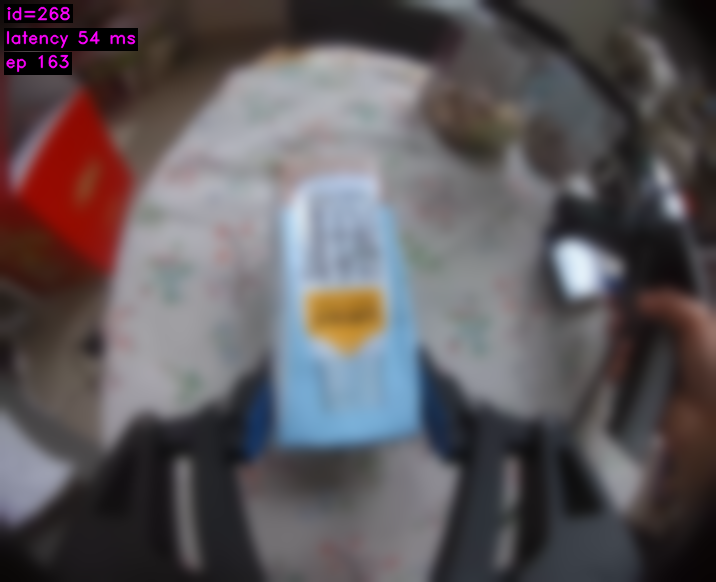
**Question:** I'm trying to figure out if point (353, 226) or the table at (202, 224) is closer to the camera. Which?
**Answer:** Point (353, 226).

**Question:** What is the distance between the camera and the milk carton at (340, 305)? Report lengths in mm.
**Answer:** 87 millimeters.

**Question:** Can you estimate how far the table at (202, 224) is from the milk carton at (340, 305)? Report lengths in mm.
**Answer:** 133 millimeters.

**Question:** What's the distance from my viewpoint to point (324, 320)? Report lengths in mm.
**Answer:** 86 millimeters.

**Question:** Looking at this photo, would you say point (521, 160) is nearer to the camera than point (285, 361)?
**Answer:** No.

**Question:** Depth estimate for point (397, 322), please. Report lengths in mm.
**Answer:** 87 millimeters.

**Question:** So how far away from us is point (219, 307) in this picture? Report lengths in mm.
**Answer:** 150 millimeters.

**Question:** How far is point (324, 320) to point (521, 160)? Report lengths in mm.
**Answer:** 305 millimeters.

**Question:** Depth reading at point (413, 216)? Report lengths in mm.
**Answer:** 191 millimeters.

